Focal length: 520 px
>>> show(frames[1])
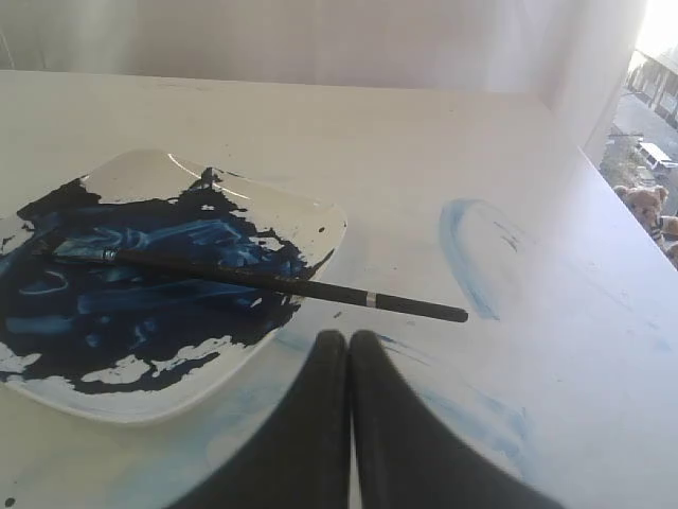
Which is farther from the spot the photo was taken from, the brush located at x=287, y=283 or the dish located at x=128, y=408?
My answer is the brush.
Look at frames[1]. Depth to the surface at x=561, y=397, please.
Looks like 11.8 in.
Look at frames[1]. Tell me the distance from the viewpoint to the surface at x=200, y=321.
13.1 in or so.
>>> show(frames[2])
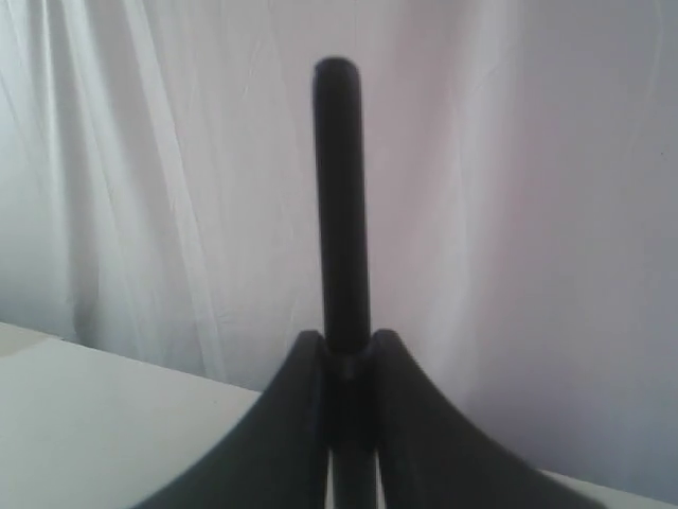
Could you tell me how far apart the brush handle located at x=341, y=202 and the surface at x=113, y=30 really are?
About 42.4 in apart.
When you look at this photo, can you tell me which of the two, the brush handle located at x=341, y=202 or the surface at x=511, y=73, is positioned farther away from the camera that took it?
The farther one is the surface at x=511, y=73.
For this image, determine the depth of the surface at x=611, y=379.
24.4 in or so.
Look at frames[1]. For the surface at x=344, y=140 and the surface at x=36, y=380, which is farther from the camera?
The surface at x=344, y=140 is further.
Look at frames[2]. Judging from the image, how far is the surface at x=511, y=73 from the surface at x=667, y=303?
Somewhere around 11.9 in.
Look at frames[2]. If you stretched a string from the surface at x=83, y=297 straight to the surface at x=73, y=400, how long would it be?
I'd say 19.4 in.
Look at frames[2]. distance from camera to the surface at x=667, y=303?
Approximately 22.3 in.
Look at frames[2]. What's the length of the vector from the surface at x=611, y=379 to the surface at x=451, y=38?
approx 17.5 in
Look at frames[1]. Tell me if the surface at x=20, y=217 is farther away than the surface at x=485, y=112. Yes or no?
No.
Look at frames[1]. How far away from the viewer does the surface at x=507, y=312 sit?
Close to 14.1 in.
